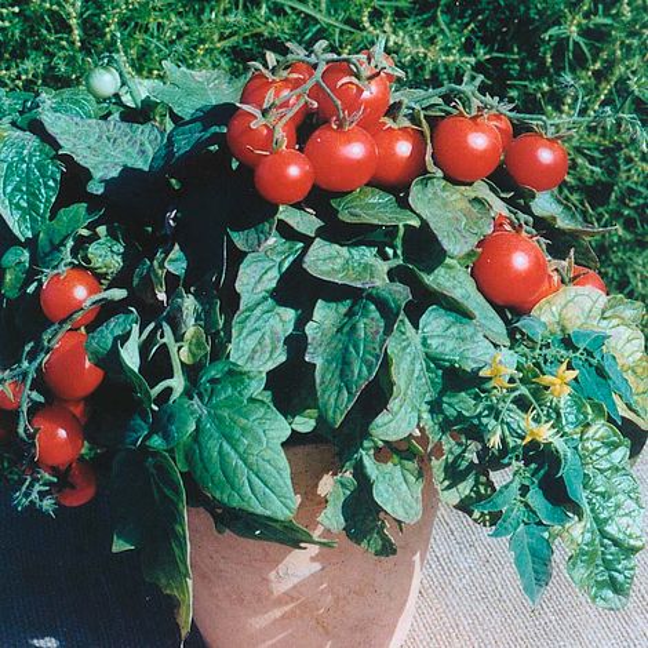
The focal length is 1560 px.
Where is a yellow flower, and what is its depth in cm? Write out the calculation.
Position in the image: (559, 381)
Edges: (543, 386), (576, 371)
Apparent size = √((576 − 543)² + (386 − 371)²) = 36 px
Physical size ≈ 1.4 cm
Depth = focal length × physical size / apparent size = 1560 × 1.4 / 36 = 60.7 cm
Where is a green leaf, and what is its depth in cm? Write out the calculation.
Position in the image: (153, 524)
Edges: (131, 451), (188, 633)
Apparent size = √((188 − 131)² + (633 − 451)²) = 191 px
Physical size ≈ 7.5 cm
Depth = focal length × physical size / apparent size = 1560 × 7.5 / 191 = 61.3 cm
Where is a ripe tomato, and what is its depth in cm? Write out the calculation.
Position in the image: (509, 268)
Edges: (505, 232), (516, 308)
Apparent size = √((516 − 505)² + (308 − 232)²) = 77 px
Physical size ≈ 3.1 cm
Depth = focal length × physical size / apparent size = 1560 × 3.1 / 77 = 62.8 cm
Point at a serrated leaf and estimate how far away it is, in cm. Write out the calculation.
Position in the image: (350, 345)
Edges: (320, 411), (379, 287)
Apparent size = √((379 − 320)² + (411 − 287)²) = 137 px
Physical size ≈ 5.3 cm
Depth = focal length × physical size / apparent size = 1560 × 5.3 / 137 = 60.4 cm
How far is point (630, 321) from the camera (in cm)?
69.5
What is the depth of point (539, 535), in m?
0.63
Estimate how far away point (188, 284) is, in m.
0.65
